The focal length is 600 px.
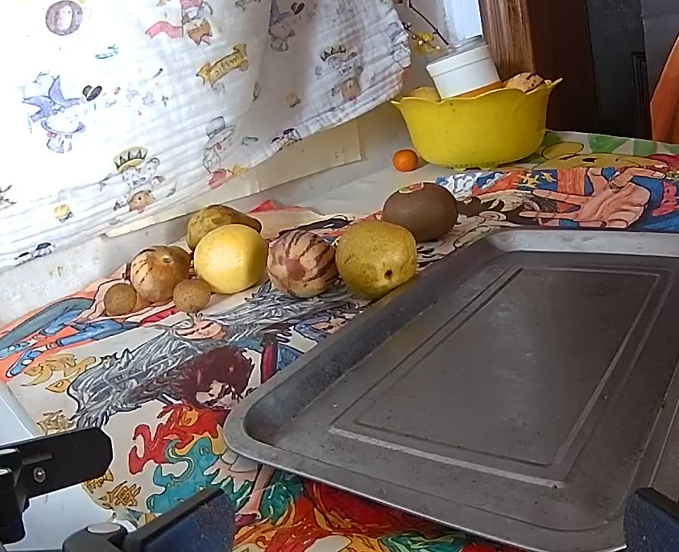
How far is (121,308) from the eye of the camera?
1.644 ft

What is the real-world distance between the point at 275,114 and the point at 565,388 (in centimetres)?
51.5

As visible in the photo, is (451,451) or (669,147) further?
(669,147)

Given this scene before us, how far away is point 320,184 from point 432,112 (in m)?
0.167

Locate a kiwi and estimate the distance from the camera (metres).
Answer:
[420,210], 0.498 metres

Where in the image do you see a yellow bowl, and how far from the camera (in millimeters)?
[475, 120], 689 millimeters

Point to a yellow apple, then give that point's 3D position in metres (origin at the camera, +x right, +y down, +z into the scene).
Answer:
(231, 259), at (-0.085, -0.014, 0.469)

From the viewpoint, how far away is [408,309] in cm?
38.1

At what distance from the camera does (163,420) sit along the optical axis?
30.1 cm

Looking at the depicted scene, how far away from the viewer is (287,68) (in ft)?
2.248

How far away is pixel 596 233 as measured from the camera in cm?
42.0

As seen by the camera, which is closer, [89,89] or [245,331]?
[245,331]

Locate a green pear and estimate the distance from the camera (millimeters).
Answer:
(376, 259), 393 millimeters

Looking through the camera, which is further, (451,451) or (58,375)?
(58,375)

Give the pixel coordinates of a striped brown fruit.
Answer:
(302, 263)

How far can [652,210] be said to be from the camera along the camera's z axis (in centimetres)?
45.7

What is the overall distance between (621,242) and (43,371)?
1.365 ft

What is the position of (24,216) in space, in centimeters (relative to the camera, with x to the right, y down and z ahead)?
(-27.8, -5.9, 47.7)

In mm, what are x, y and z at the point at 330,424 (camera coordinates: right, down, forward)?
(-5, 72, 288)

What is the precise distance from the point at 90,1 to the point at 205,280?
0.942ft

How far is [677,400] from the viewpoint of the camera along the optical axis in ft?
0.723

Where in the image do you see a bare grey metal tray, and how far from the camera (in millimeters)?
[503,374], 294 millimeters

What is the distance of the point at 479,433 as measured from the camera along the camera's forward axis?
0.252 meters
